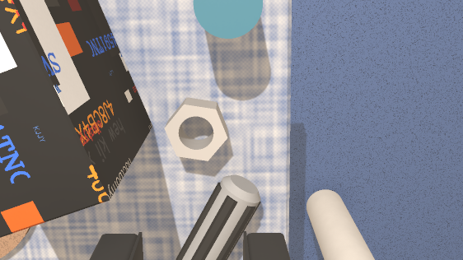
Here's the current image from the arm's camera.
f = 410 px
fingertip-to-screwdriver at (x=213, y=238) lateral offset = right 0.6 centimetres
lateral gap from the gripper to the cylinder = right 1.2 centimetres
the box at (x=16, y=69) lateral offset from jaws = left 4.9 centimetres
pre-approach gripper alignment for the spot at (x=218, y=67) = right 0.9 centimetres and up 5.2 centimetres
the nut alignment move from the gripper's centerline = left 0.4 centimetres and up 1.6 centimetres
